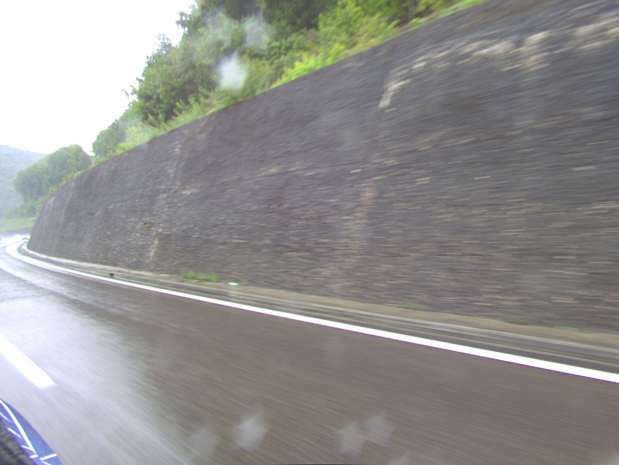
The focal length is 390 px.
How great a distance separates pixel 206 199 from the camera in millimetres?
13625

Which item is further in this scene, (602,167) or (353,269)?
(353,269)

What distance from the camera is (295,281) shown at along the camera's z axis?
9.37 metres

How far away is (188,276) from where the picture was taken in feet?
42.2

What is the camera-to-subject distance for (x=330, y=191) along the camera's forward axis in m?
9.34

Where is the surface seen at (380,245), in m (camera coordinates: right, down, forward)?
(1.49, 0.26, 7.94)

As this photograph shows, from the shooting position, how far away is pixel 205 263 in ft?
40.7

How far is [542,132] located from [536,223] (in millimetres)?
1548

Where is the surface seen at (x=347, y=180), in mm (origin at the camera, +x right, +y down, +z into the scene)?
(913, -1189, 9014)

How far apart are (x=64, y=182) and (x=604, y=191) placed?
1768 inches

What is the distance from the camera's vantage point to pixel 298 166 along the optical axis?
410 inches

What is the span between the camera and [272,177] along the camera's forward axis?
1124cm

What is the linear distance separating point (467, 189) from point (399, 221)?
146 cm

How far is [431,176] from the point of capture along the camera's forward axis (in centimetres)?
758

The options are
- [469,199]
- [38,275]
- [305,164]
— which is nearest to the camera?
[469,199]

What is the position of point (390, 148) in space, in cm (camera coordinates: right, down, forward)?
(179, -179, 841)

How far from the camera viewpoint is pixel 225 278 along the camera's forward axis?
1139 cm

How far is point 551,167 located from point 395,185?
286 cm

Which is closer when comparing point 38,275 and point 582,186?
point 582,186

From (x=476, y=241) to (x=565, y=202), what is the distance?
1.45m

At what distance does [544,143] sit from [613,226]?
1.71 m

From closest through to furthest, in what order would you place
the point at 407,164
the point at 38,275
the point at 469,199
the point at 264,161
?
the point at 469,199
the point at 407,164
the point at 264,161
the point at 38,275

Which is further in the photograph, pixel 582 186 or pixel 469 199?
pixel 469 199
